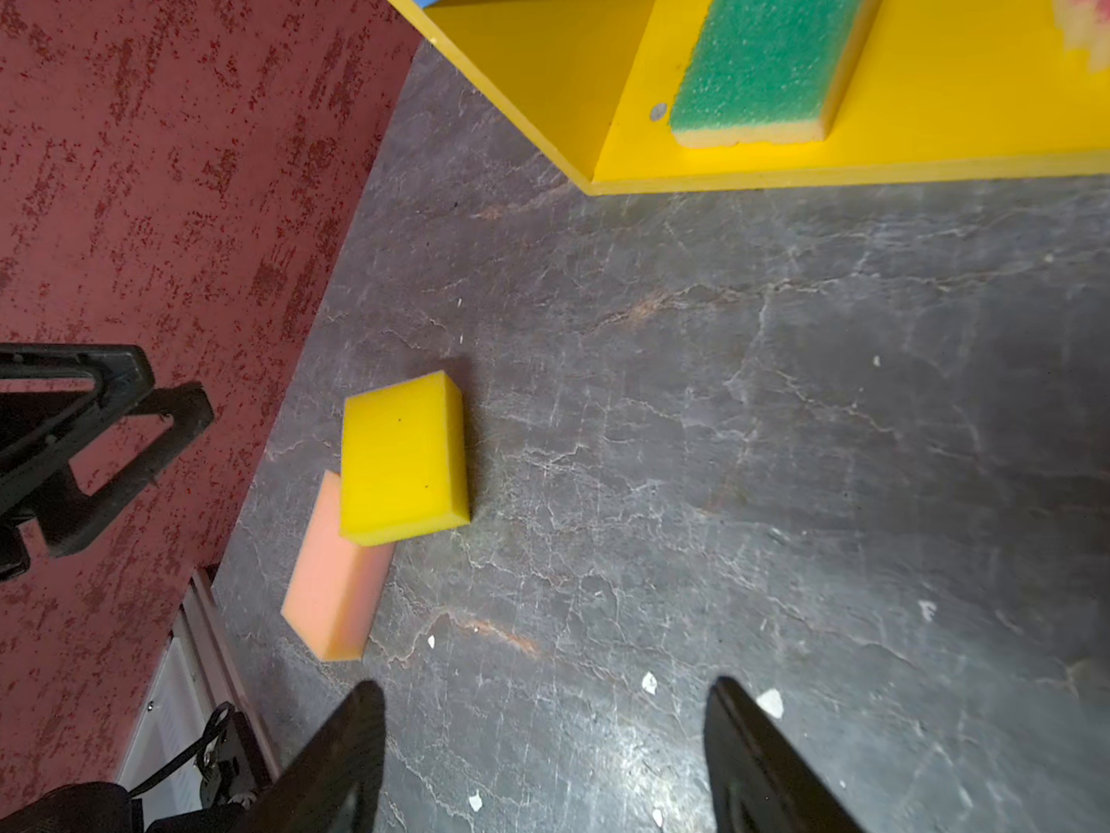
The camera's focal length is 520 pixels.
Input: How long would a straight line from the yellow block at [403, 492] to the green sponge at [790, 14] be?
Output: 11 inches
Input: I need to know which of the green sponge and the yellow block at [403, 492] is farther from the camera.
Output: The yellow block
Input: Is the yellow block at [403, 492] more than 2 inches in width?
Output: Yes
